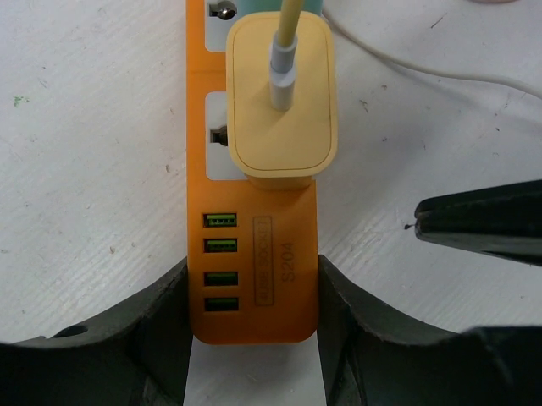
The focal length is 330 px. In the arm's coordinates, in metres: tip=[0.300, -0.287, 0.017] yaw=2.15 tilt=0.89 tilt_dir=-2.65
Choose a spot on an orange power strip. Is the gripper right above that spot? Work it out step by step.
Orange power strip: pixel (301, 254)
Where the gripper would land: (258, 260)
Error right in the image ~ 0.014 m
Error up in the image ~ 0.005 m
Image right, in the arm's axes = (cos(yaw), sin(yaw)) = (cos(2.15), sin(2.15)) = (-0.547, 0.837)
Image up, in the arm's axes = (-sin(yaw), cos(yaw)) = (-0.837, -0.547)
Move = error right * image right + error up * image up = 0.014 * (-0.547, 0.837) + 0.005 * (-0.837, -0.547) = (-0.012, 0.009) m
Goal = tip + move = (0.300, -0.287) + (-0.012, 0.009) = (0.288, -0.278) m
Distance to move = sqrt((-0.012)**2 + 0.009**2) = 0.015 m
Lined up (within 0.02 m)? 0.015 < 0.02, so yes
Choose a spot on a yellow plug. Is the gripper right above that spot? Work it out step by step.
Yellow plug: pixel (254, 110)
Where the gripper would land: (258, 260)
Error right in the image ~ -0.007 m
Error up in the image ~ 0.046 m
Image right, in the arm's axes = (cos(yaw), sin(yaw)) = (cos(2.15), sin(2.15)) = (-0.547, 0.837)
Image up, in the arm's axes = (-sin(yaw), cos(yaw)) = (-0.837, -0.547)
Move = error right * image right + error up * image up = -0.007 * (-0.547, 0.837) + 0.046 * (-0.837, -0.547) = (-0.035, -0.031) m
Goal = tip + move = (0.300, -0.287) + (-0.035, -0.031) = (0.265, -0.318) m
Distance to move = sqrt((-0.035)**2 + (-0.031)**2) = 0.047 m
Lined up (within 0.02 m)? 0.047 >= 0.02, so no
